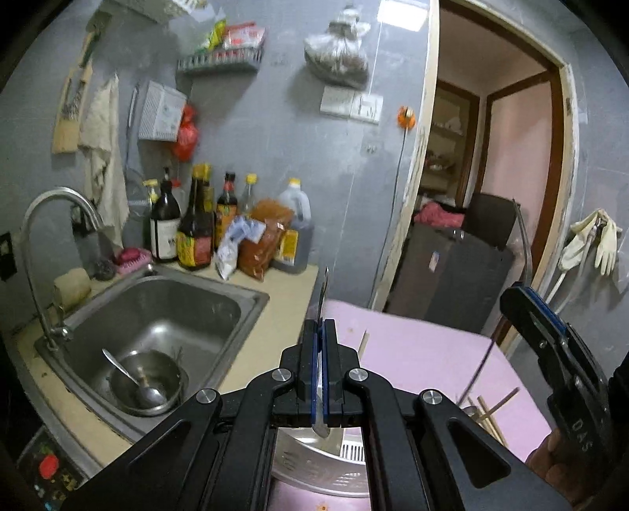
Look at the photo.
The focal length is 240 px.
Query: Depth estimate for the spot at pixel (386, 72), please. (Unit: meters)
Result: 0.517
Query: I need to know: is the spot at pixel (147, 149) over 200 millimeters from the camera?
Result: yes
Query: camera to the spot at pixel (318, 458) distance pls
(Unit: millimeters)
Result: 139
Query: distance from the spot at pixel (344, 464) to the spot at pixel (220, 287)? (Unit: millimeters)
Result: 480
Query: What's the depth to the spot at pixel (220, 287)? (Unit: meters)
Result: 0.535
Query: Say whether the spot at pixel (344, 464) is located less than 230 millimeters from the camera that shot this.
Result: yes
